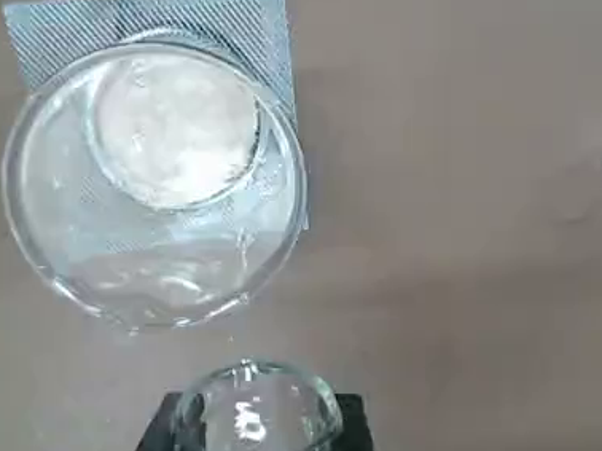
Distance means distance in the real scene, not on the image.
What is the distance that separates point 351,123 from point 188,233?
0.583 feet

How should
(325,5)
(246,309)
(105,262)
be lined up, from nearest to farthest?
(105,262)
(325,5)
(246,309)

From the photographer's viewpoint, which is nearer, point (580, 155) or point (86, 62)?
point (86, 62)

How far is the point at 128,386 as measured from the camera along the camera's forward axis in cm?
49.9

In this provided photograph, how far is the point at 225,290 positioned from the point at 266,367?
0.060 meters

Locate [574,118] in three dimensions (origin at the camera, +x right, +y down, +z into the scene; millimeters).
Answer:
(207, -81, 463)

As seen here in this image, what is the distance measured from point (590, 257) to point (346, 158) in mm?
227

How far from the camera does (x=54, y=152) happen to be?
190 mm

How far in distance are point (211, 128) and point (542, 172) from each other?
29.4 cm

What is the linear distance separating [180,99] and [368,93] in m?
0.186

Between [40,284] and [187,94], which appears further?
[40,284]

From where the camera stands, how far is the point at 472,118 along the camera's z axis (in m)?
0.454

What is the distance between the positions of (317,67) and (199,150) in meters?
0.159

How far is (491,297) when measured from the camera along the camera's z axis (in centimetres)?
51.2

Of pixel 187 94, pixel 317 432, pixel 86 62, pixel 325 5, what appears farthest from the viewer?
pixel 325 5

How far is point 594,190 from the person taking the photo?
1.602 feet

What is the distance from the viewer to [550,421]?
56.9 centimetres

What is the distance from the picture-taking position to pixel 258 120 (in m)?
0.297

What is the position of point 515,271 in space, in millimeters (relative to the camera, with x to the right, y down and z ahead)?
(176, 38, 506)

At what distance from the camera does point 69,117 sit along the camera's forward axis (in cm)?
28.1

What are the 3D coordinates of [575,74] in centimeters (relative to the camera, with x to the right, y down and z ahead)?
(20.3, -11.2, 45.1)

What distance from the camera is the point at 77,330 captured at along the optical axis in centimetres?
47.6
